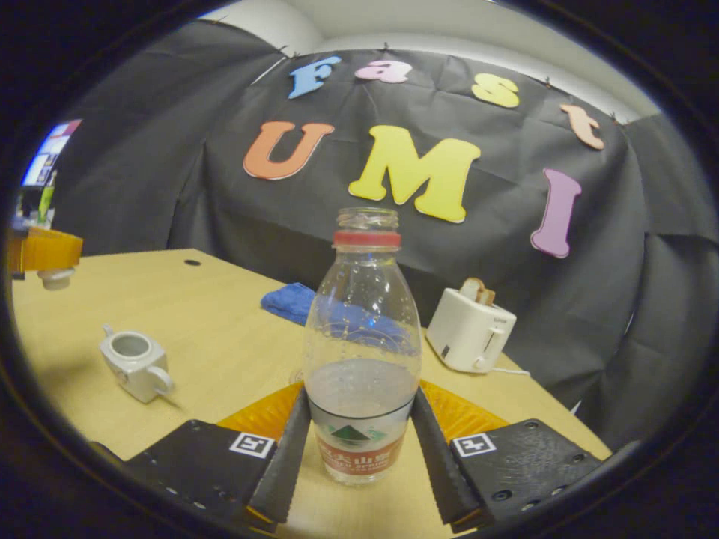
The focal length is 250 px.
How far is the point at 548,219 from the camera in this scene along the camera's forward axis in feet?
1.828

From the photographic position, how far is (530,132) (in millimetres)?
589

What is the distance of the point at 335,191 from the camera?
747mm

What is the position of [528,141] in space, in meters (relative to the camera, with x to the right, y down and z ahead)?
(0.612, -0.541, 0.592)

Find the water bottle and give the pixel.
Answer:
(362, 352)

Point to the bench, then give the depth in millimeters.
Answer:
(220, 337), 350 millimeters

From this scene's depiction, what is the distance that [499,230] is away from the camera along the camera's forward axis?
614mm

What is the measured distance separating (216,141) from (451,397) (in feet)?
4.586

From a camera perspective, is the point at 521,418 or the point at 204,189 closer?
the point at 521,418

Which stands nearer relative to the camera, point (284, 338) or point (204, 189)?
point (284, 338)

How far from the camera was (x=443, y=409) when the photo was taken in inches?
3.68

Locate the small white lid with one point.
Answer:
(56,279)

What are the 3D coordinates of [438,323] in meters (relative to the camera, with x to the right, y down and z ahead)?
(0.200, 0.155, 0.572)

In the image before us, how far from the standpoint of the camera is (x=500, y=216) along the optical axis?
61.3 centimetres

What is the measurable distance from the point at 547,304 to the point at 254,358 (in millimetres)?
792

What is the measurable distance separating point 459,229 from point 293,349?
566 mm

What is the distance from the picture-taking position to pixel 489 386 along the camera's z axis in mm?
392

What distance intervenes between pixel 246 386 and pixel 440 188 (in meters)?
0.724

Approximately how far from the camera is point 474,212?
0.640m

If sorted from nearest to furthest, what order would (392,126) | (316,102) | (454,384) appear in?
(454,384) → (392,126) → (316,102)

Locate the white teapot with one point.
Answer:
(134, 364)
